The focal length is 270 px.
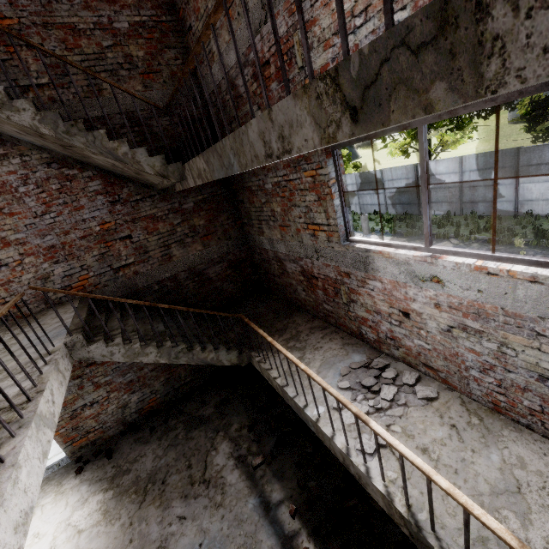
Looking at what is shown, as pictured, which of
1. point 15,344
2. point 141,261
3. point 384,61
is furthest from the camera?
point 141,261

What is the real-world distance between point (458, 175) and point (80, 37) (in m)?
19.6

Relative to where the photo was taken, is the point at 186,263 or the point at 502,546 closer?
the point at 502,546

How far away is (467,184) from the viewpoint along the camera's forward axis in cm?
1714

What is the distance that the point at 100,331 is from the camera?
4328 mm

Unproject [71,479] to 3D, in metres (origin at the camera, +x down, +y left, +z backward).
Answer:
(4.41, 4.37, -5.91)

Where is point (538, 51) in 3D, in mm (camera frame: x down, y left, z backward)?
(-592, -701, -729)

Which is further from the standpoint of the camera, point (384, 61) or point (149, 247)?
point (149, 247)

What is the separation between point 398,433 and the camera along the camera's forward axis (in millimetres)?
3182

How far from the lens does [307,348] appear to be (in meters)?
5.01

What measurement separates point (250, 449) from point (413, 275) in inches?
182

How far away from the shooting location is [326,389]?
303 centimetres

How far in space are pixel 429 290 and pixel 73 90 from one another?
6.90 meters

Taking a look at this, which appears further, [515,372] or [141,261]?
[141,261]

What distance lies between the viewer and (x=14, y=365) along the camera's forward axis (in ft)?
11.5

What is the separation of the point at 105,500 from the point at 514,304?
7324 mm

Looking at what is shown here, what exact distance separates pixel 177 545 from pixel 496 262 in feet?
19.4

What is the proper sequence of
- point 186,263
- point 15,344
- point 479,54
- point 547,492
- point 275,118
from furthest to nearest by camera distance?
point 186,263 > point 15,344 > point 547,492 > point 275,118 > point 479,54

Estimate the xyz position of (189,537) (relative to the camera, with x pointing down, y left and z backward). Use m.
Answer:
(4.17, 1.35, -4.36)

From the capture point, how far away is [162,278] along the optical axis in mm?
6562

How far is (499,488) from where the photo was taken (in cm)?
250

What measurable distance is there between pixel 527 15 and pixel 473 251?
2.48 metres

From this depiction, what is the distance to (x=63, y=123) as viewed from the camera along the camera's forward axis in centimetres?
334
